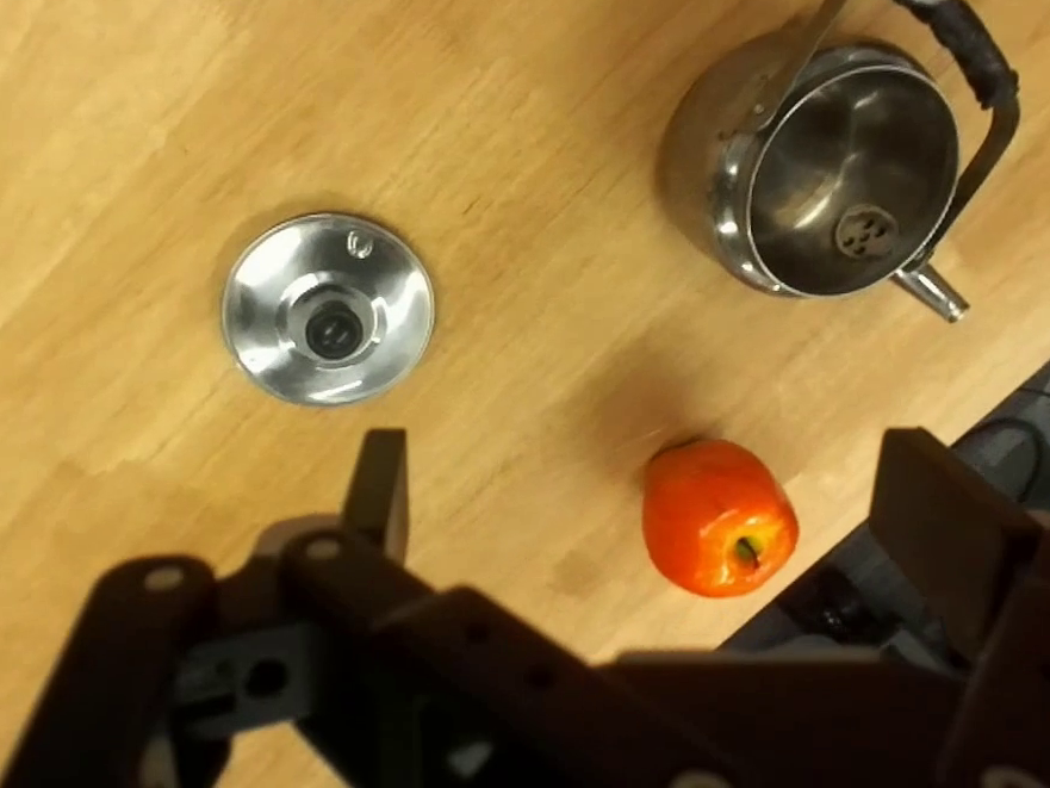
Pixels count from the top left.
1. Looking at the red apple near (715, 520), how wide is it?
7.3 centimetres
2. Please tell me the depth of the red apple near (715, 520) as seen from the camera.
42.0 centimetres
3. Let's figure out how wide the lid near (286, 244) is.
9.4 centimetres
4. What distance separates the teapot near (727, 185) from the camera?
35.4 centimetres
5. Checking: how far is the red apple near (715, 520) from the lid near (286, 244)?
23.7 centimetres
